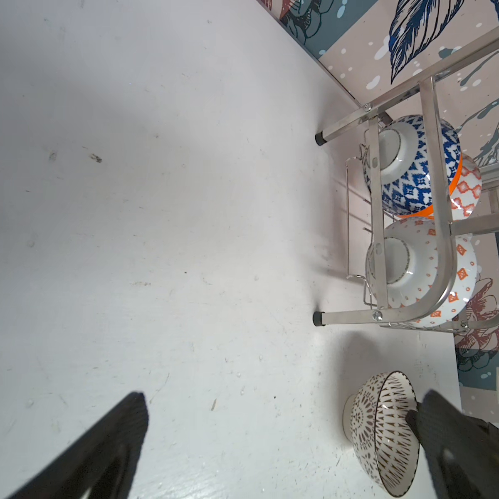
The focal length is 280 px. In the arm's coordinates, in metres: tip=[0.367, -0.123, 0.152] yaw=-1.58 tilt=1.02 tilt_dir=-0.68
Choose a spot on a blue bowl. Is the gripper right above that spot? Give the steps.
Blue bowl: at (415, 173)
Spot straight below the gripper: (130, 367)
Gap right in the image ≈ 0.223 m
Gap up in the image ≈ 0.172 m
Image right, in the arm's axes = (cos(yaw), sin(yaw)) = (cos(-1.58), sin(-1.58)) = (-0.009, -1.000)
Image up, in the arm's axes = (-sin(yaw), cos(yaw)) = (1.000, -0.009)
Move = gap right · image right + gap up · image up = 0.223 · (-0.009, -1.000) + 0.172 · (1.000, -0.009) = (0.170, -0.225) m
New position = tip + move = (0.367, -0.123) + (0.170, -0.225) = (0.537, -0.348) m
Length of the move = √(0.170² + (-0.225)²) = 0.282 m
Lined up (within 0.02 m)? 0.282 ≥ 0.02, so no
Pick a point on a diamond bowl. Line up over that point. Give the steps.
Diamond bowl: at (423, 267)
Spot straight below the gripper: (130, 367)
Gap right in the image ≈ 0.208 m
Gap up in the image ≈ 0.073 m
Image right, in the arm's axes = (cos(yaw), sin(yaw)) = (cos(-1.58), sin(-1.58)) = (-0.009, -1.000)
Image up, in the arm's axes = (-sin(yaw), cos(yaw)) = (1.000, -0.009)
Move = gap right · image right + gap up · image up = 0.208 · (-0.009, -1.000) + 0.073 · (1.000, -0.009) = (0.071, -0.209) m
New position = tip + move = (0.367, -0.123) + (0.071, -0.209) = (0.438, -0.332) m
Length of the move = √(0.071² + (-0.209)²) = 0.221 m
Lined up before the move (within 0.02 m)? 0.221 ≥ 0.02, so no
